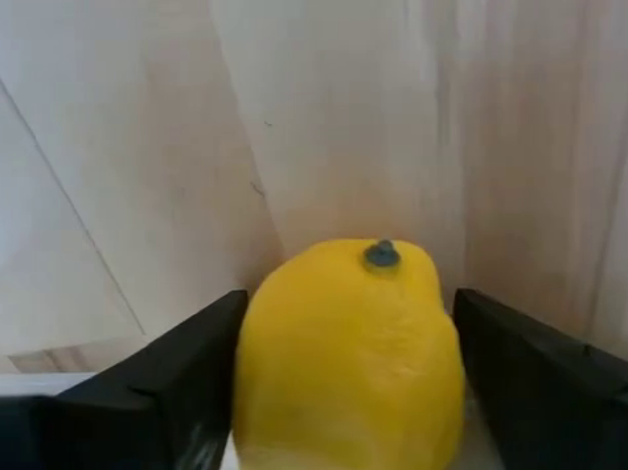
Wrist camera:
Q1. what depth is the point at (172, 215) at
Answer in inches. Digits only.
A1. 3.9

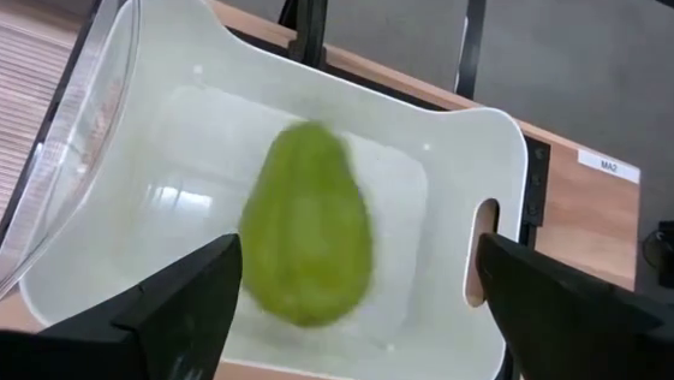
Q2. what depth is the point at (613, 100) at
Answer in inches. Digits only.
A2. 62.2

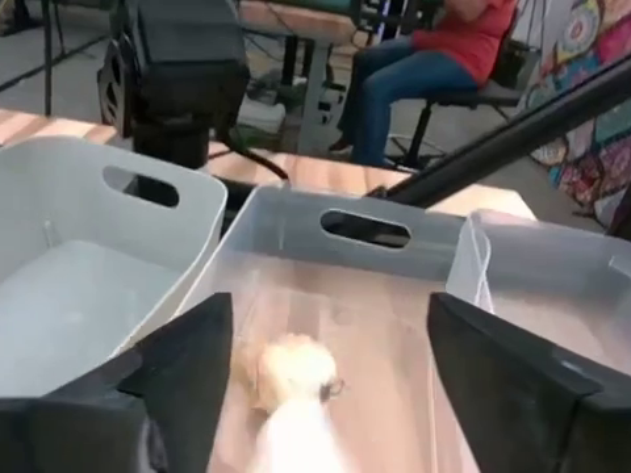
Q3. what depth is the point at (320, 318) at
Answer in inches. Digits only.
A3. 11.3

